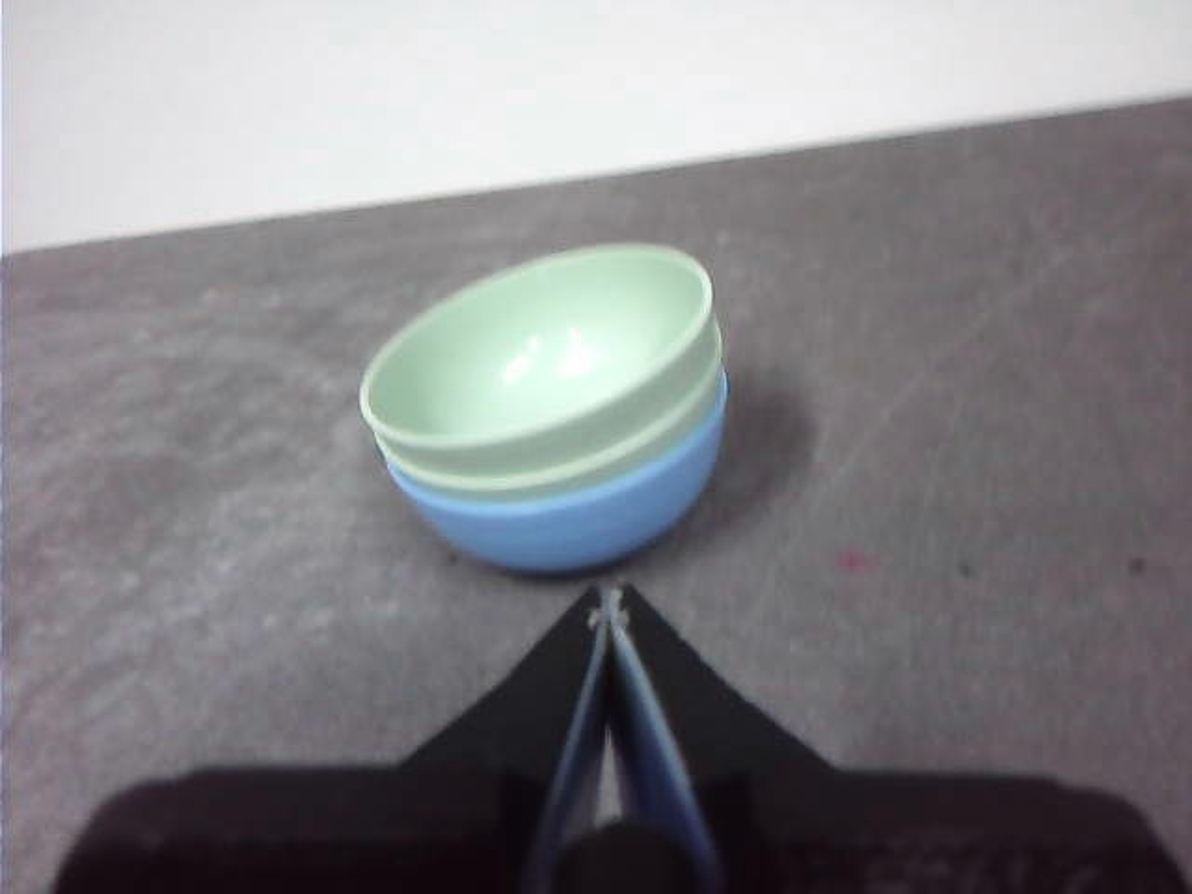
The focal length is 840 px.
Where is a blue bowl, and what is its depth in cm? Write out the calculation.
Pixel: (589, 526)
Endpoints: (437, 528), (715, 457)
Size in the image = sqrt((715 - 437)**2 + (528 - 457)**2) = 287 px
Physical size ~ 10.4 cm
Depth = focal length * physical size / size in the image = 840 * 10.4 / 287 = 30.4 cm
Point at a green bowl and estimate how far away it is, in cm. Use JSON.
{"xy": [561, 354], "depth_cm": 39.8}
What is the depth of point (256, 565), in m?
0.374
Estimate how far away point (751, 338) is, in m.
0.455
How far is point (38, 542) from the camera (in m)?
0.423
